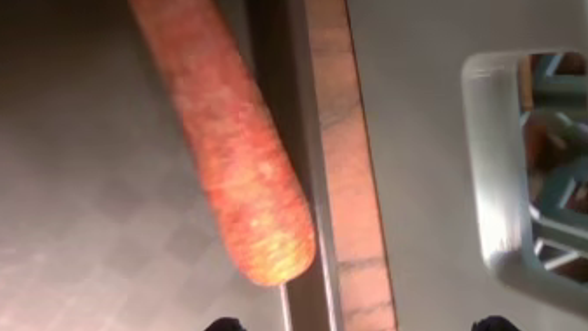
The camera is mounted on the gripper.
Quick one: depth of the point at [220, 277]? A rough figure will do.
=> Somewhere near 19 cm.
Please estimate how far the point at [96, 18] lies from the point at [273, 276]. A rough figure will do.
=> It comes to 9 cm.
How far into the scene is the point at [96, 18], counting from the camera? A rough figure will do.
=> Approximately 17 cm.
